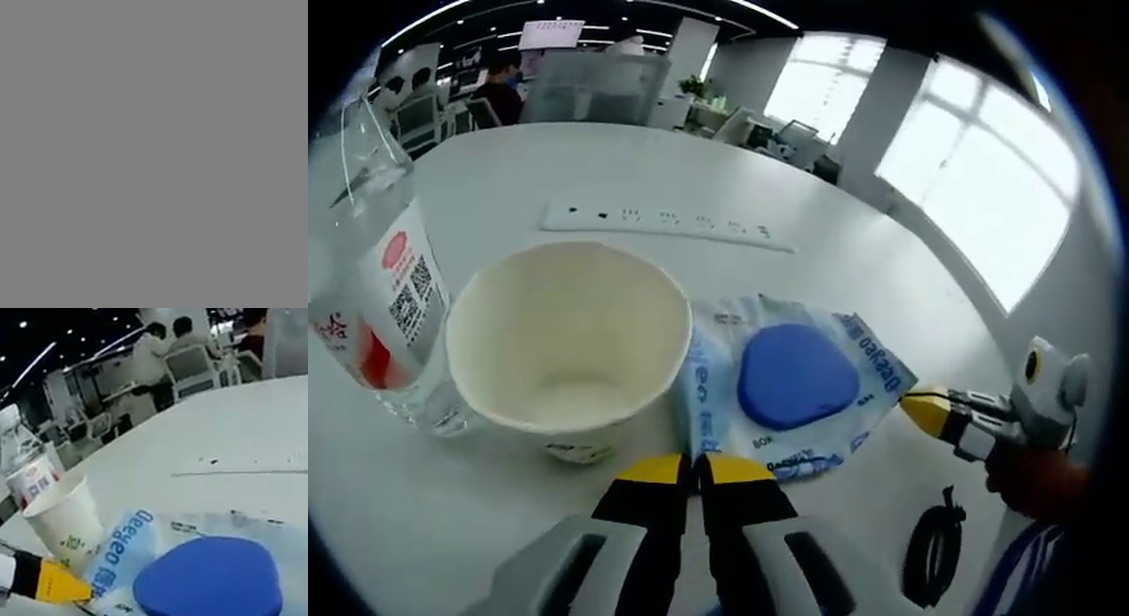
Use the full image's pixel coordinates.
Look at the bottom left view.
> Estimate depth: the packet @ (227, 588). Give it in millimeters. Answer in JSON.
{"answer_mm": 178}
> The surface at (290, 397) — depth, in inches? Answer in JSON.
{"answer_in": 24.4}
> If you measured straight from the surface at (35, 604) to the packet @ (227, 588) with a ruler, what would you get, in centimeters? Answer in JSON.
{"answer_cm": 22.5}
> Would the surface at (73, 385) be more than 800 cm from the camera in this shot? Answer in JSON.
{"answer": false}
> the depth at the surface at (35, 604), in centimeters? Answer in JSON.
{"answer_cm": 30.0}
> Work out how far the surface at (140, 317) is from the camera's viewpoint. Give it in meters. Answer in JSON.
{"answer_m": 5.430}
